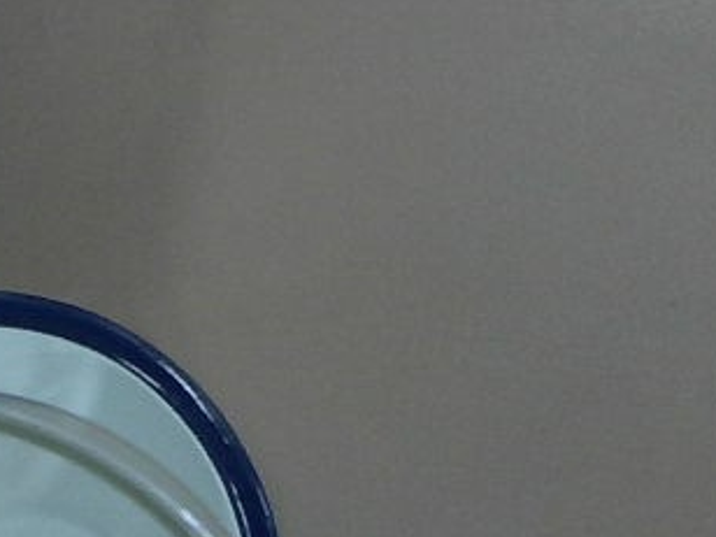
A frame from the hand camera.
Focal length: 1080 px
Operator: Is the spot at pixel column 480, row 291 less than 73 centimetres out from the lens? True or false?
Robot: True
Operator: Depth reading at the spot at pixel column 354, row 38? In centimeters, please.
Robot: The depth of the spot at pixel column 354, row 38 is 30.5 centimetres.
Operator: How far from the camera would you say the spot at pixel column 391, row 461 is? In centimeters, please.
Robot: In camera coordinates, the spot at pixel column 391, row 461 has a depth of 29.7 centimetres.
